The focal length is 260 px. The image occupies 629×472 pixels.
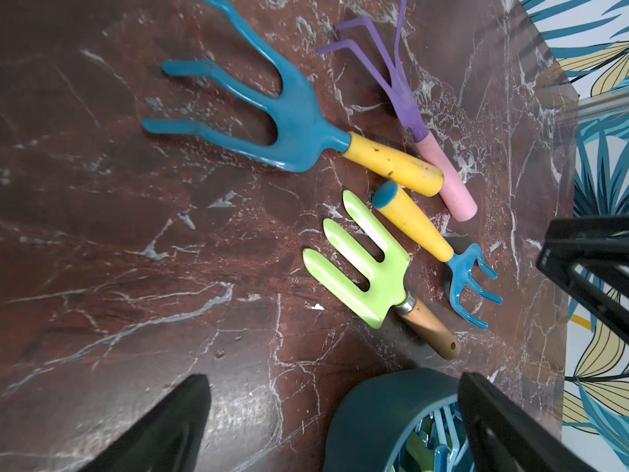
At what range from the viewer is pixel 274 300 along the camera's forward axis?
6.97 inches

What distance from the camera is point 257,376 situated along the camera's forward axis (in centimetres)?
17.2

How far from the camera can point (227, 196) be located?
0.160 metres

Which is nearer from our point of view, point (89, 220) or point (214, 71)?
point (89, 220)

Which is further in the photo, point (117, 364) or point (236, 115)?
point (236, 115)

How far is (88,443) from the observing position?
0.429ft

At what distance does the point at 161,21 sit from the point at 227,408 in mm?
202

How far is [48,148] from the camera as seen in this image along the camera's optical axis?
4.80 inches

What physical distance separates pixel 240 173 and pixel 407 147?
0.161 m

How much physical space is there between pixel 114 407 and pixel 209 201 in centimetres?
10.4

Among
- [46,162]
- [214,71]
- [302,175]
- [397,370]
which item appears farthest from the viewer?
[397,370]

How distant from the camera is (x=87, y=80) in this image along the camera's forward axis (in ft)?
0.419

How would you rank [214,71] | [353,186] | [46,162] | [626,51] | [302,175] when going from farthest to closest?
1. [626,51]
2. [353,186]
3. [302,175]
4. [214,71]
5. [46,162]

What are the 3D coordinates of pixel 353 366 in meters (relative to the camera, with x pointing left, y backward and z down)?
(-0.032, -0.214, 0.100)

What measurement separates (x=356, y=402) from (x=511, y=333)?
323 millimetres

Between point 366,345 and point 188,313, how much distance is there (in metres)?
0.142

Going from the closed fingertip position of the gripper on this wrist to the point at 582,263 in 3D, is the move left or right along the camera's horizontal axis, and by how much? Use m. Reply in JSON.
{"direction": "right", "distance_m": 0.124}

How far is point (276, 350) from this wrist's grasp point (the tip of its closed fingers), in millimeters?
92

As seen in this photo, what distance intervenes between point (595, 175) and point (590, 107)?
0.461 ft

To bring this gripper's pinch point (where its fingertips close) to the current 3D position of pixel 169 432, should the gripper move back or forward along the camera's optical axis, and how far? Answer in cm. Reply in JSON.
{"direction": "back", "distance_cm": 1.8}

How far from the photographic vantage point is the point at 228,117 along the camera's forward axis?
0.525ft

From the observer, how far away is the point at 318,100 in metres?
0.192

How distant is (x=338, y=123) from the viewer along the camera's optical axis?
0.662 ft

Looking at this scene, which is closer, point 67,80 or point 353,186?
point 67,80

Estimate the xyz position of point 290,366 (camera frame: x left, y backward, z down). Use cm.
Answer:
(1.6, -18.4, 8.4)

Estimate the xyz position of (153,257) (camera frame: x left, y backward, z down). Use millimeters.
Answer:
(82, -142, 10)

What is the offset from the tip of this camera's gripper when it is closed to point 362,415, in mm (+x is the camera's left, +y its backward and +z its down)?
(-25, -80, 62)
